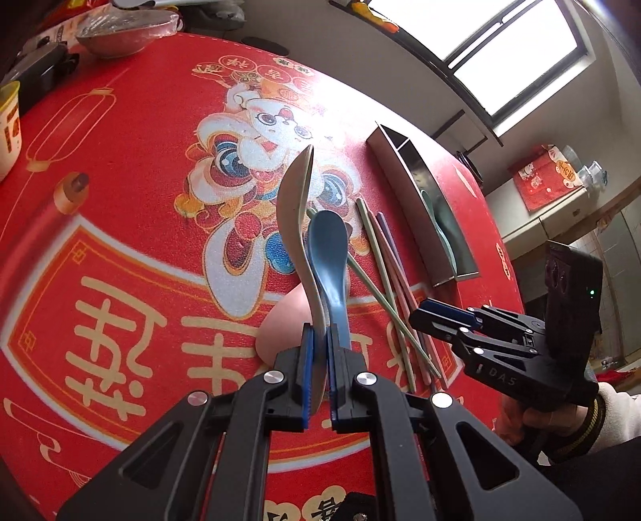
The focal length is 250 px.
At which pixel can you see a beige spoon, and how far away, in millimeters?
(294, 192), 110 millimeters

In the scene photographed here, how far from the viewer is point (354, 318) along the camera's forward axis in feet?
0.705

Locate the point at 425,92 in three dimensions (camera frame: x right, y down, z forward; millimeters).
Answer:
(613, -999, 1060)

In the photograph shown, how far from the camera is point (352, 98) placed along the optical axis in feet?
1.477

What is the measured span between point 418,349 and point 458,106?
1.594 meters

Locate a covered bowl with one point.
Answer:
(123, 31)

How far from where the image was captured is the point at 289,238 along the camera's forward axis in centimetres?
11.3

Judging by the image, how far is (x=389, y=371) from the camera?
0.209 metres

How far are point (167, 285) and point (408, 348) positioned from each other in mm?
226

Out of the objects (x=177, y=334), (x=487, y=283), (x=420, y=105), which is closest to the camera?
(x=177, y=334)

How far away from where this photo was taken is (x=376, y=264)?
0.847ft

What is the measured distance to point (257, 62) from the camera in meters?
0.341

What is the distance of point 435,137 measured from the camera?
4.435ft

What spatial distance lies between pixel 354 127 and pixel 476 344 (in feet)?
1.263

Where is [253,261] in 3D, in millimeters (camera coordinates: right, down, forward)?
(-51, -4, 188)

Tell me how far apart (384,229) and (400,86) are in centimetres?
127.3

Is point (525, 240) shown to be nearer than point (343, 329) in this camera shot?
No

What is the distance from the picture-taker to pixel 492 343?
0.135 meters
